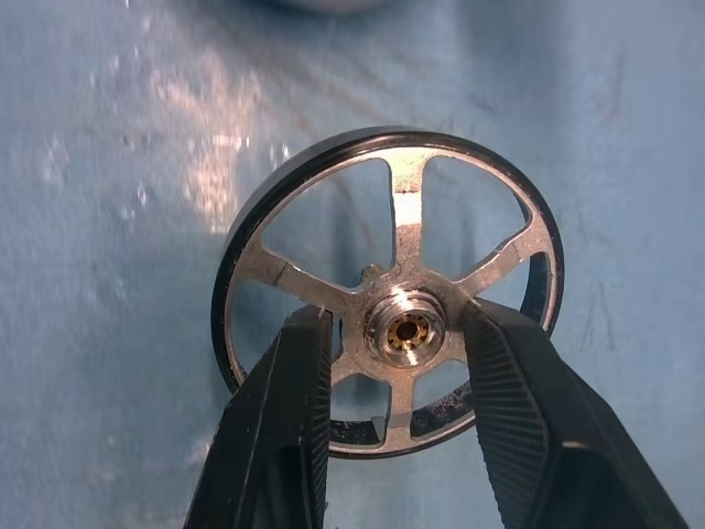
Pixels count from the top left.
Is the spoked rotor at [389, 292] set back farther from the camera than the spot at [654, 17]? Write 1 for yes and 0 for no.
0

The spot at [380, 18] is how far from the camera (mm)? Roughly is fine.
around 146 mm

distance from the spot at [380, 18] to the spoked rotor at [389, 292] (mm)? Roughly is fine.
around 104 mm

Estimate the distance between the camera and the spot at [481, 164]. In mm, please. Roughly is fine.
around 89 mm

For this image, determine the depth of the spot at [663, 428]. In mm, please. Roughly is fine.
around 192 mm

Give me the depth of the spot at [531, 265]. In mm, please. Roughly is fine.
around 107 mm

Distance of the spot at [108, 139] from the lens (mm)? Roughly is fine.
around 118 mm

